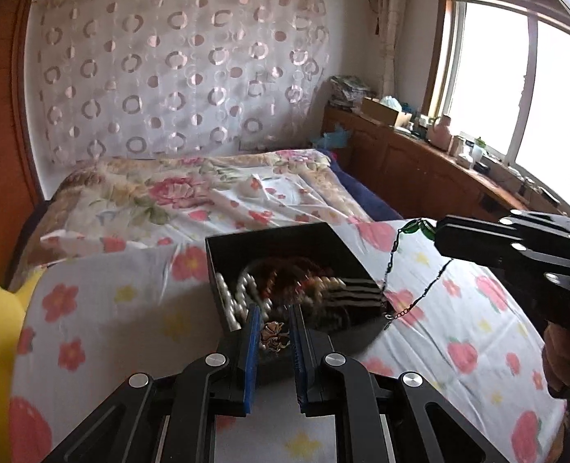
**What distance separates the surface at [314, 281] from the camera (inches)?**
8.2 in

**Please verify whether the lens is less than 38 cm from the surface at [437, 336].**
Yes

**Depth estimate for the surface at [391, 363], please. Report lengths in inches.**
7.8 in

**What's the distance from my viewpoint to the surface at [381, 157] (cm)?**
162.9 cm

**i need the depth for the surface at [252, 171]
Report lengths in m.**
1.148 m

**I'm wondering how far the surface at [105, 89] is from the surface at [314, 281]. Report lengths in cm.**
192.6 cm

